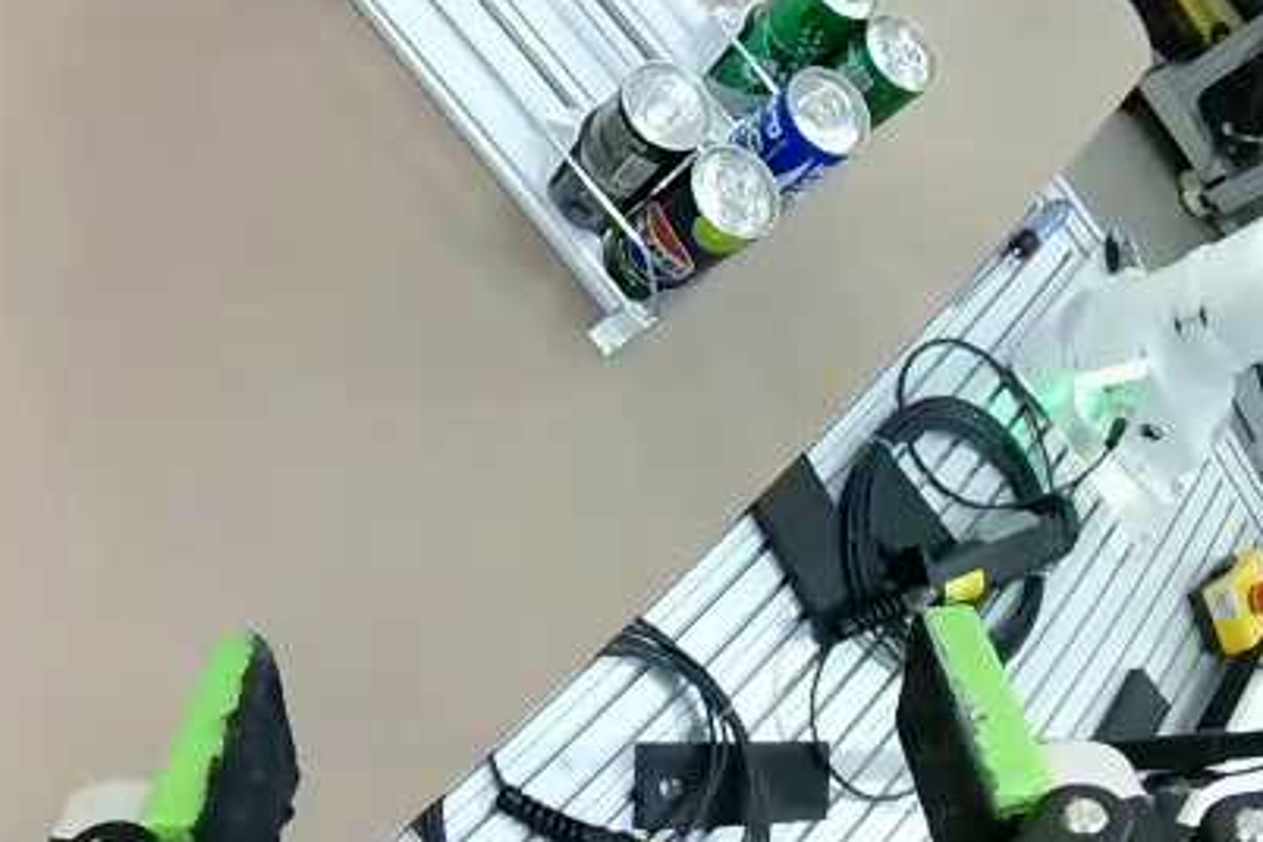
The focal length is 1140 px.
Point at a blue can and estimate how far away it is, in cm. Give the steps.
Position in the image: (812, 127)
Opposite edges: (779, 95), (837, 166)
Size in the image = sqrt((837 - 779)^2 + (166 - 95)^2) = 92 px
Actual size: about 4.8 cm
Depth = focal length * actual size / size in the image = 1140 * 4.8 / 92 = 59.5 cm
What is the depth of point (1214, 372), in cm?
85.1
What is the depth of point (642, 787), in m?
0.726
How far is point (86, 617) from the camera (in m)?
0.519
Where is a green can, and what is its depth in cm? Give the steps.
Position in the image: (887, 64)
Opposite edges: (864, 33), (914, 98)
Size in the image = sqrt((914 - 864)^2 + (98 - 33)^2) = 82 px
Actual size: about 4.6 cm
Depth = focal length * actual size / size in the image = 1140 * 4.6 / 82 = 64.0 cm
